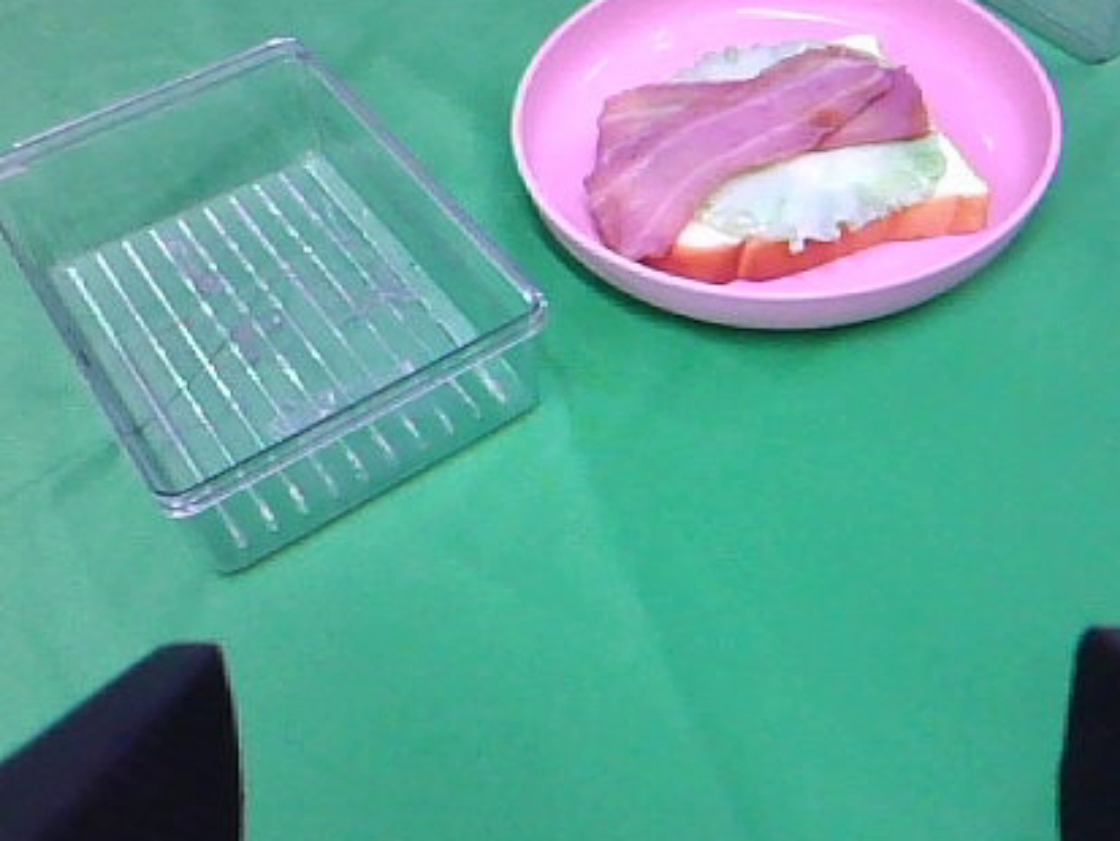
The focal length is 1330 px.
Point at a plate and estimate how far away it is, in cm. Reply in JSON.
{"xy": [679, 14], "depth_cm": 57.8}
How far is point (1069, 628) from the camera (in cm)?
40.1
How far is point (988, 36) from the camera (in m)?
0.55
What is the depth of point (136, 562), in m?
0.43
